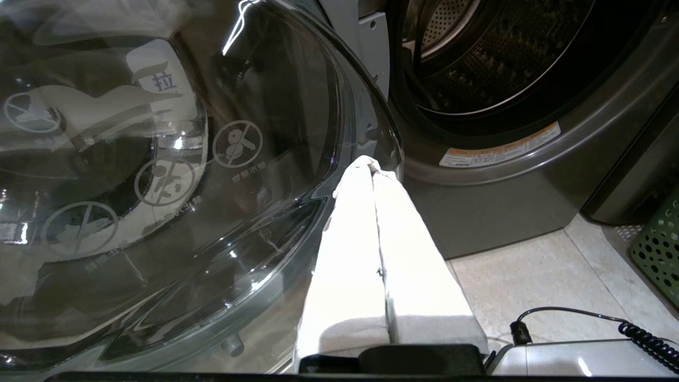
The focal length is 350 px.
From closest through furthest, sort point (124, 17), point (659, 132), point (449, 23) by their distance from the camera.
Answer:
point (124, 17), point (659, 132), point (449, 23)

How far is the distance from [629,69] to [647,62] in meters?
0.026

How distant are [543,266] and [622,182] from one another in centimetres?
27.7

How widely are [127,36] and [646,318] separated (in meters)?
1.124

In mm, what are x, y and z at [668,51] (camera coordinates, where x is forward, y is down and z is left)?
(579, -246, -559)

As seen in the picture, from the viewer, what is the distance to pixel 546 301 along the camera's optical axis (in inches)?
32.88

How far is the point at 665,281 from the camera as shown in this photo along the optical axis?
31.39 inches

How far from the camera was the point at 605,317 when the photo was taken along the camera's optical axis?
2.611 ft

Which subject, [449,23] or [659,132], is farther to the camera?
[449,23]

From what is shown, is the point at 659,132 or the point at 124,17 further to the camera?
the point at 659,132

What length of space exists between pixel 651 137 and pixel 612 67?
0.263 m

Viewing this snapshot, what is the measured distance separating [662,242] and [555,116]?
1.382ft

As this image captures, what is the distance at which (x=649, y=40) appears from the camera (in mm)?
568

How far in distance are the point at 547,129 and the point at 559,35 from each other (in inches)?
8.37

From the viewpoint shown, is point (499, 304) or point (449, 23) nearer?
point (499, 304)

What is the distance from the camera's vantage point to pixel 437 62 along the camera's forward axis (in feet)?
3.593

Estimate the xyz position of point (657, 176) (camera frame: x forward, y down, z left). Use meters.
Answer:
(0.811, -0.047, -0.759)

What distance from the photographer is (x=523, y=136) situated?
684 mm

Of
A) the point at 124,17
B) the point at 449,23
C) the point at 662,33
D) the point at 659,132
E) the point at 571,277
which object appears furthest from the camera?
the point at 449,23

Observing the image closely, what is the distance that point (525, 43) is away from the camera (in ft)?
2.713

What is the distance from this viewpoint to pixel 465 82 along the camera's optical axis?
0.992 m

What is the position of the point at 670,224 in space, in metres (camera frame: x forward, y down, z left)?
(0.749, 0.061, -0.729)

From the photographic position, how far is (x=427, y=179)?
0.666m
